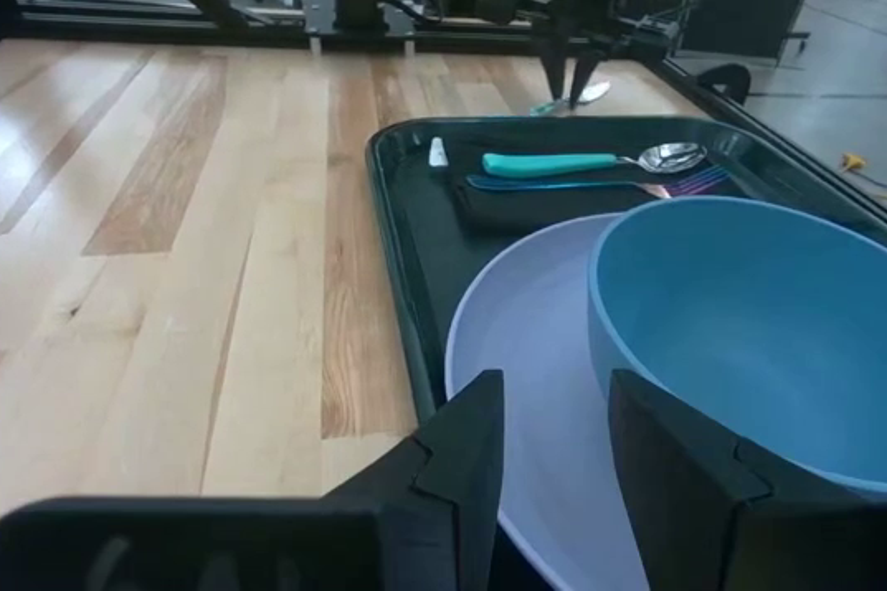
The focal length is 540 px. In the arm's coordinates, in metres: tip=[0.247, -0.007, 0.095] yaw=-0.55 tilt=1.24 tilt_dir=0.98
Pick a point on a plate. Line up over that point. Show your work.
Plate: pixel (521, 319)
Going straight down, the gripper lands: below the image
Error right in the image ~ 0.011 m
Error up in the image ~ 0.143 m
Image right, in the arm's axes = (cos(yaw), sin(yaw)) = (cos(-0.55), sin(-0.55)) = (0.853, -0.523)
Image up, in the arm's axes = (-sin(yaw), cos(yaw)) = (0.523, 0.853)
Move = error right * image right + error up * image up = 0.011 * (0.853, -0.523) + 0.143 * (0.523, 0.853) = (0.084, 0.116) m
Goal = tip + move = (0.247, -0.007) + (0.084, 0.116) = (0.331, 0.109) m
Length of the move = sqrt(0.084**2 + 0.116**2) = 0.143 m
Already lined up (within 0.02 m)? 0.143 >= 0.02, so no
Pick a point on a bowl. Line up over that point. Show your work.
Bowl: pixel (762, 311)
Going straight down, the gripper lands: below the image
Error right in the image ~ 0.134 m
Error up in the image ~ 0.139 m
Image right, in the arm's axes = (cos(yaw), sin(yaw)) = (cos(-0.55), sin(-0.55)) = (0.853, -0.523)
Image up, in the arm's axes = (-sin(yaw), cos(yaw)) = (0.523, 0.853)
Move = error right * image right + error up * image up = 0.134 * (0.853, -0.523) + 0.139 * (0.523, 0.853) = (0.187, 0.048) m
Goal = tip + move = (0.247, -0.007) + (0.187, 0.048) = (0.434, 0.041) m
Length of the move = sqrt(0.187**2 + 0.048**2) = 0.193 m
Already lined up (within 0.02 m)? 0.193 >= 0.02, so no
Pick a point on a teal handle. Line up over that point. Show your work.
Teal handle: pixel (512, 167)
Going straight down, the gripper lands: below the image
Error right in the image ~ 0.006 m
Error up in the image ~ 0.310 m
Image right, in the arm's axes = (cos(yaw), sin(yaw)) = (cos(-0.55), sin(-0.55)) = (0.853, -0.523)
Image up, in the arm's axes = (-sin(yaw), cos(yaw)) = (0.523, 0.853)
Move = error right * image right + error up * image up = 0.006 * (0.853, -0.523) + 0.310 * (0.523, 0.853) = (0.167, 0.261) m
Goal = tip + move = (0.247, -0.007) + (0.167, 0.261) = (0.414, 0.254) m
Length of the move = sqrt(0.167**2 + 0.261**2) = 0.310 m
Already lined up (within 0.02 m)? 0.310 >= 0.02, so no
